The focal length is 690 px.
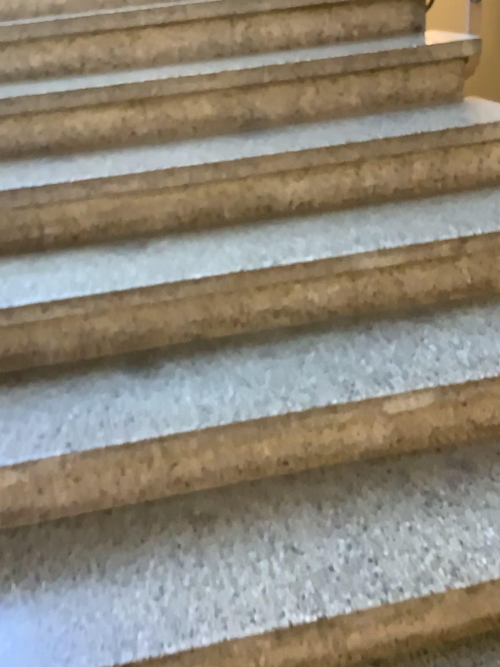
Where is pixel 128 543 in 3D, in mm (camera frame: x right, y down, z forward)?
(-216, 371, 1240)

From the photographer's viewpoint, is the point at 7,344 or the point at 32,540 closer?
the point at 32,540

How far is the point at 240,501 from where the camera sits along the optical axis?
4.30ft

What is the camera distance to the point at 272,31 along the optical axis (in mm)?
2118

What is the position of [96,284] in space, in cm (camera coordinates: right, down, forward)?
(-32, -10, 145)

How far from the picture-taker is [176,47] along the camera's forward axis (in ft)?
6.79

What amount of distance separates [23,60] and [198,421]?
139 centimetres

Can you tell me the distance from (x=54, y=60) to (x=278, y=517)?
1.53 metres

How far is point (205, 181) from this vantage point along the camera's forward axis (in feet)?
5.46

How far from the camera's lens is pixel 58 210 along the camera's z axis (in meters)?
1.65

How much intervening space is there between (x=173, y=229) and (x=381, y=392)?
72 cm

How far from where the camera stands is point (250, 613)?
108 centimetres

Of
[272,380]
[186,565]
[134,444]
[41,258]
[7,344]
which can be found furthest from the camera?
[41,258]

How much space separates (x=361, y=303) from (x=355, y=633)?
2.32ft

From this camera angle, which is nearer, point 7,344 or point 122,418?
point 122,418

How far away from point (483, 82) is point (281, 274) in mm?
924

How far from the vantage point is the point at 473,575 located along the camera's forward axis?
111cm

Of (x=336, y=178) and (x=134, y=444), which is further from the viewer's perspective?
(x=336, y=178)

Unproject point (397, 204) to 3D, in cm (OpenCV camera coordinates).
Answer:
(37, -32, 172)

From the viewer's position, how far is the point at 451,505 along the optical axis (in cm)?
125

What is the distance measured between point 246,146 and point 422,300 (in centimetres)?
60

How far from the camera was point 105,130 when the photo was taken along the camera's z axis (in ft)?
6.17

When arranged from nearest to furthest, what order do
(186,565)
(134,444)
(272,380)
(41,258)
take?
(186,565) → (134,444) → (272,380) → (41,258)
